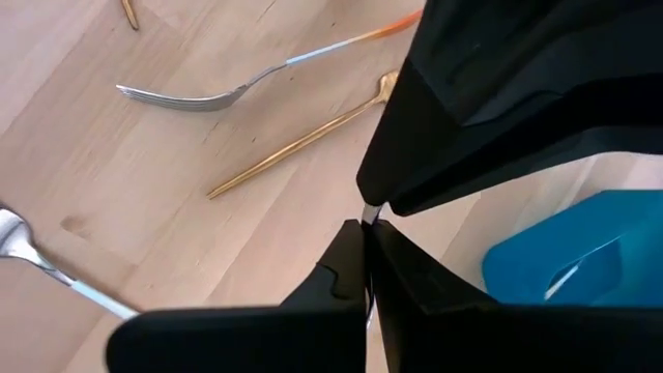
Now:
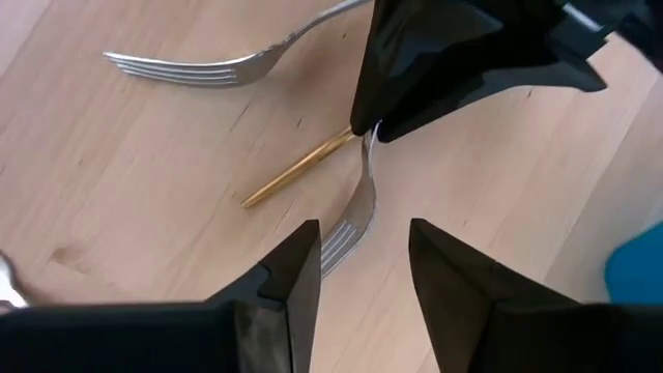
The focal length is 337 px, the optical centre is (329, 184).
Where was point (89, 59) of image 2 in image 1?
[102, 83]
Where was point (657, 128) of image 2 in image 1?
hidden
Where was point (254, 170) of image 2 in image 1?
[218, 171]
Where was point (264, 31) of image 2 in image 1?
[233, 72]
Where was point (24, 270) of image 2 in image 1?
[39, 233]
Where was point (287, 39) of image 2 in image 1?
[250, 82]
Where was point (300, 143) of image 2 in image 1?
[254, 154]
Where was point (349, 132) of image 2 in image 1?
[291, 148]
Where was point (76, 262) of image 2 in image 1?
[79, 230]
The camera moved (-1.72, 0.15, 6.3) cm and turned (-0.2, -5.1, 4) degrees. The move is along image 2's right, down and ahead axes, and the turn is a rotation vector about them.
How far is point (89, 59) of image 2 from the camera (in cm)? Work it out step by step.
In image 1: (102, 83)
Lens distortion: small
Without the rotation = (102, 83) rotated by (0.2, 5.1, -4) degrees = (137, 101)
Disparity in x = 137 - 89 = 48 px
Pixels from centre = 137 - 329 = -192 px
Depth = (focal length * move right - pixels from centre * move ahead) / disparity = (337 * (-1.72) - (-192) * 6.3) / 48 = (-579.64 - (-1209.6)) / 48 = 629.96 / 48 = 13.1 cm
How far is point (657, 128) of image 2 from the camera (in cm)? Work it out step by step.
In image 1: hidden, so can't triangulate
Depth ≈ 21.3 cm
